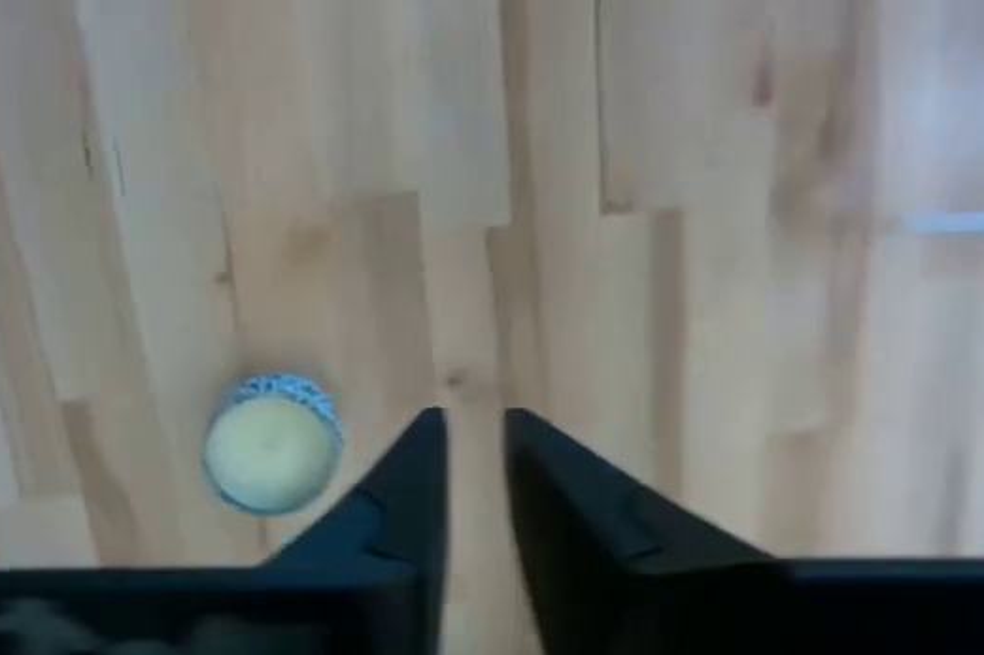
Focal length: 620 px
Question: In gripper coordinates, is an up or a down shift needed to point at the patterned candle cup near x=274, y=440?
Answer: down

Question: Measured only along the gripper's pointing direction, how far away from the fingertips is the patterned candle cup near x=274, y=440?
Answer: 16.7 centimetres

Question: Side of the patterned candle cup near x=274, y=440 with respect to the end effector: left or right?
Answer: left

